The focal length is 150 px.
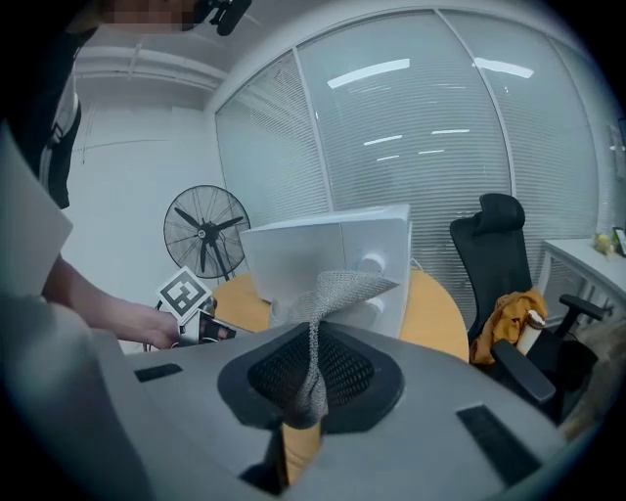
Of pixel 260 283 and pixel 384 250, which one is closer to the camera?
pixel 384 250

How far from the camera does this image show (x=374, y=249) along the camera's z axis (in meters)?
0.203

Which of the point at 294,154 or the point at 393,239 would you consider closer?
the point at 393,239

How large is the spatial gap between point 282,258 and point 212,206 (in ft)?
3.524

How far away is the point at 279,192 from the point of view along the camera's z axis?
3.485 ft

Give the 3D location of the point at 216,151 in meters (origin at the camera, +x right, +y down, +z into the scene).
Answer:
(-1.041, -1.057, 1.249)

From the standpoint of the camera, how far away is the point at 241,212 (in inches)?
43.26

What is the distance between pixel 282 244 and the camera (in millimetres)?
325

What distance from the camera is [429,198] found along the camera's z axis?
62.4cm

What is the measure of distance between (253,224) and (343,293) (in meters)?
1.357

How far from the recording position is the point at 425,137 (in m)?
0.529

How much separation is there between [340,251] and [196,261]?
1.326m

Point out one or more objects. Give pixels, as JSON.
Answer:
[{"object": "grey mesh cloth", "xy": [337, 289]}]

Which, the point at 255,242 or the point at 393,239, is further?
the point at 255,242

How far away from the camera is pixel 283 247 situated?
32.6cm

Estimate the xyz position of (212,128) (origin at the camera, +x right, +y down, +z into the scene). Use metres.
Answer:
(-1.117, -1.340, 1.173)

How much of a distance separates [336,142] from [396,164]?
0.366 m

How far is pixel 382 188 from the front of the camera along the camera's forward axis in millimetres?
728
